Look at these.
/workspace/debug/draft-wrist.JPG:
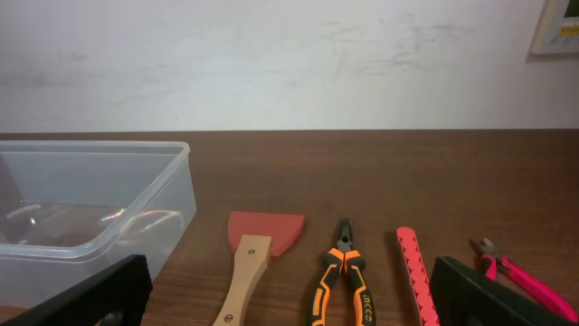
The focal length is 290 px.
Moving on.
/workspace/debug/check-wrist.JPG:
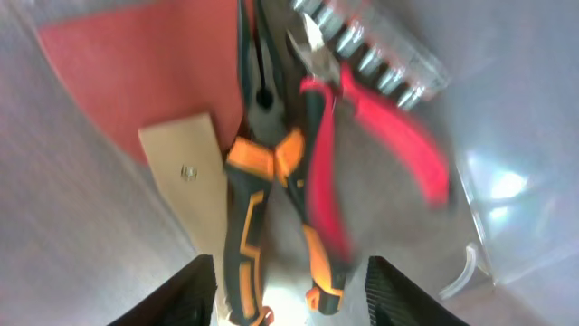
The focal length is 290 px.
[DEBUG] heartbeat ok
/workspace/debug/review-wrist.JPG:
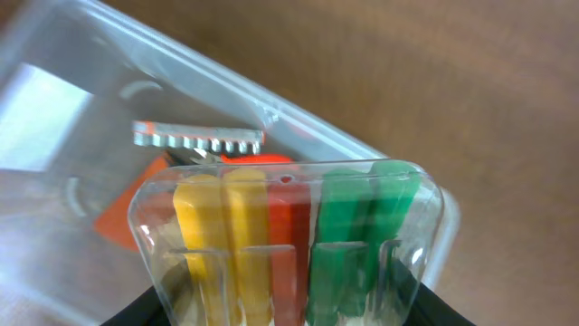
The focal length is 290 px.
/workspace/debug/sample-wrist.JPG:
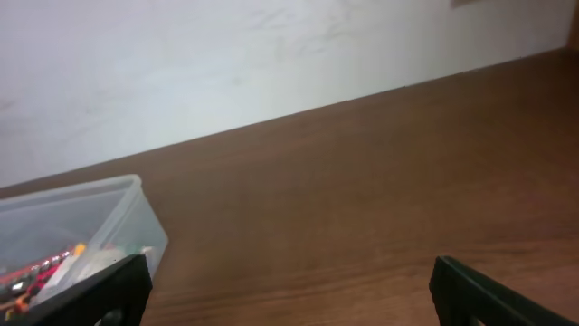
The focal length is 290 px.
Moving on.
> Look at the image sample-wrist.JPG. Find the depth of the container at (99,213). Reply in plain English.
Maybe 37.2 centimeters.
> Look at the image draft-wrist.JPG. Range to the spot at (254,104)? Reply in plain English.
I'd say 62.0 centimeters.
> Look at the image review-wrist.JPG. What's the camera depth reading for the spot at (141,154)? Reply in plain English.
Approximately 29.2 centimeters.
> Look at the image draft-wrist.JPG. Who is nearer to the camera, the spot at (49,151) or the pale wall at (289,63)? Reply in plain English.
The closer one is the spot at (49,151).
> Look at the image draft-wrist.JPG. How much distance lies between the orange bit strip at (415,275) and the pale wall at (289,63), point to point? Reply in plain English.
Around 43.6 centimeters.
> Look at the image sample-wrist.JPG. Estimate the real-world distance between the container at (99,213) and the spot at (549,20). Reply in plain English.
Around 81.3 centimeters, point to point.
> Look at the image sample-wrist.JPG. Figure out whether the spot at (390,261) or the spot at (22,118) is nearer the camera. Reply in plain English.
The spot at (390,261), I think.
